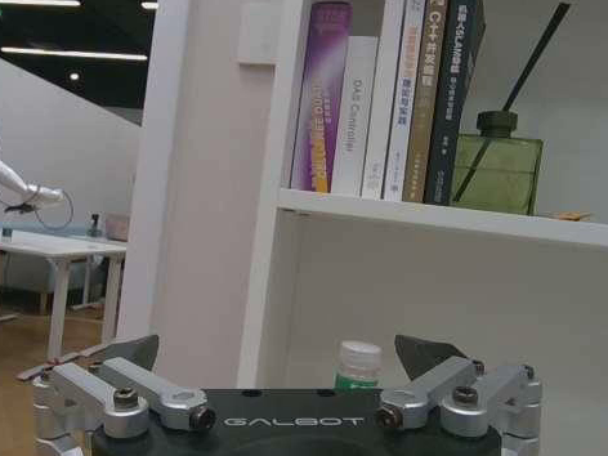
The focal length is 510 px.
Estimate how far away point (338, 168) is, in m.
0.526
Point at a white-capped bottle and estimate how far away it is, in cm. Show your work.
Pixel: (360, 360)
Opposite edges: (338, 364), (379, 367)
Apparent span = √((379 − 338)² + (367 − 364)²) = 41 px
True span ≈ 3.9 cm
Depth = focal length × true span ÷ apparent span = 510 × 3.9 ÷ 41 = 48.5 cm
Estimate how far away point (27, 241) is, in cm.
327.4
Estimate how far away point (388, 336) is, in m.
0.684
